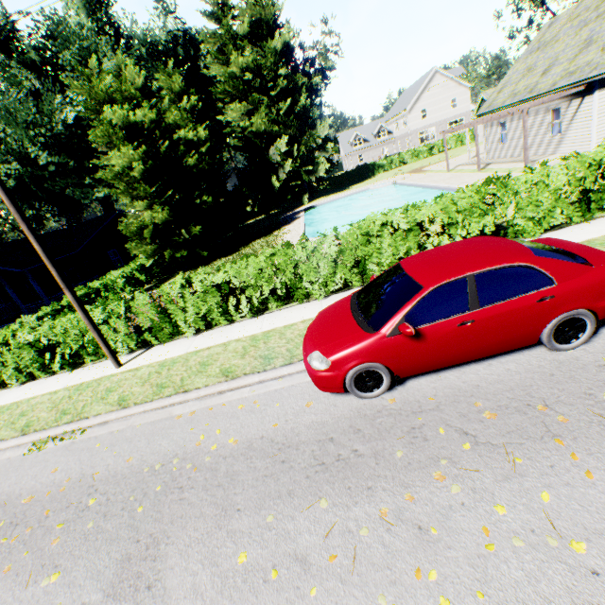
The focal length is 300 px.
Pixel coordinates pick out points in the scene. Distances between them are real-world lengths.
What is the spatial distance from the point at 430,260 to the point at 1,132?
4647 centimetres

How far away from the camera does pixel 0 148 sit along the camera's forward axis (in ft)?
96.5

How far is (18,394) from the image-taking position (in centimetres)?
960

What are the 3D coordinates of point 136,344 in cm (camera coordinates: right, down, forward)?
(-518, 131, 945)

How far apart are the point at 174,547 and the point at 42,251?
25.2 feet

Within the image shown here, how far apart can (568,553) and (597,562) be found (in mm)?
182

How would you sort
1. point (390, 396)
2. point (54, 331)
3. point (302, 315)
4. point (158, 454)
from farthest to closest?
point (54, 331) → point (302, 315) → point (158, 454) → point (390, 396)

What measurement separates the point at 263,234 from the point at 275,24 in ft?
87.9

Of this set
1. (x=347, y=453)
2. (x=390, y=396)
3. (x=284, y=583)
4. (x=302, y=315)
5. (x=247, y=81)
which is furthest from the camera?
(x=247, y=81)

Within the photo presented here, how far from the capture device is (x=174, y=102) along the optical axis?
95.6ft

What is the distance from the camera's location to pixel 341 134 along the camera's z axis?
6538 centimetres

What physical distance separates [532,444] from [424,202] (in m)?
7.12

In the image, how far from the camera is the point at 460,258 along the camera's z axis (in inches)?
185

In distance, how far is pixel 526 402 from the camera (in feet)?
13.1

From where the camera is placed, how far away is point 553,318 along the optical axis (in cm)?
431

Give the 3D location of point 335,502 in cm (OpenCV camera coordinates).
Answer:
(39, 237, 358)

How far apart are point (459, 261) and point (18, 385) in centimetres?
1391

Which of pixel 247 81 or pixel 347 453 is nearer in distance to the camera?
pixel 347 453

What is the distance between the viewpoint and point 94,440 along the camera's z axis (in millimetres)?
6250

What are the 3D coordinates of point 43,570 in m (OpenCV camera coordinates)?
(-3.38, 3.50, 3.95)

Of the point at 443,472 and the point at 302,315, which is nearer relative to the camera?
the point at 443,472

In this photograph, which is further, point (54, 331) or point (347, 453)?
point (54, 331)

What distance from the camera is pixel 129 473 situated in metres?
5.08
